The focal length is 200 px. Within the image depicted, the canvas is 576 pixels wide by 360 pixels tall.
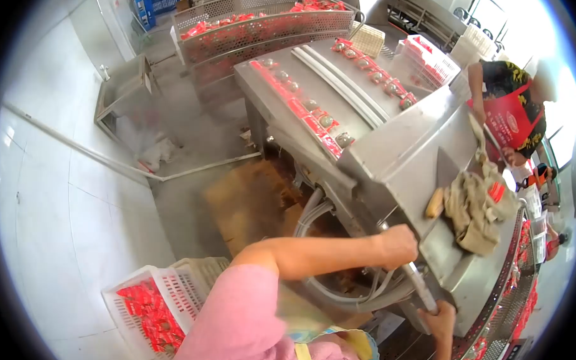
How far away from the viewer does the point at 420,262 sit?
0.36 m

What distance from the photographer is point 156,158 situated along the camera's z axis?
1.29 meters

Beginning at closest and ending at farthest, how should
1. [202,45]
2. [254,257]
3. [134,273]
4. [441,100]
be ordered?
[254,257] → [134,273] → [441,100] → [202,45]

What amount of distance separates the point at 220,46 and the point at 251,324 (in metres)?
1.04

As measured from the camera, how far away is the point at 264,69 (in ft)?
2.33

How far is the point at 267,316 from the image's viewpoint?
0.593ft

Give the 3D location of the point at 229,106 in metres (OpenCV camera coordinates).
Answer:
(-0.455, -0.563, 1.386)

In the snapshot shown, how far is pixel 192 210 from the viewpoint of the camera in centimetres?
109.7

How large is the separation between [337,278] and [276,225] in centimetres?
56.5

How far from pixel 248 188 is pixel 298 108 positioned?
805 mm

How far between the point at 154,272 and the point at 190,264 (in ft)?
0.83

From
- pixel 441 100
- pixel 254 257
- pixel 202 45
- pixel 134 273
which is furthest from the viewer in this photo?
pixel 202 45

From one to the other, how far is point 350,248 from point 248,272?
0.16 metres

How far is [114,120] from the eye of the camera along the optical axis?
89.1 cm

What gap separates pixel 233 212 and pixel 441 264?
1.17 m

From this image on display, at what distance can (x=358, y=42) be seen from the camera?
201.7 cm

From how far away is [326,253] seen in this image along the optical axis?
0.27m

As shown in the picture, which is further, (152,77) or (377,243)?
(152,77)

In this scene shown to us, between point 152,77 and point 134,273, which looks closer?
point 134,273

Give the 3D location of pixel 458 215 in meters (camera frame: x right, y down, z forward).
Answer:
(0.401, 0.089, 0.322)

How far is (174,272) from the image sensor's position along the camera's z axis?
21.36 inches

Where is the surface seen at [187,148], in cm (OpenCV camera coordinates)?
(-81.6, -24.7, 141.2)
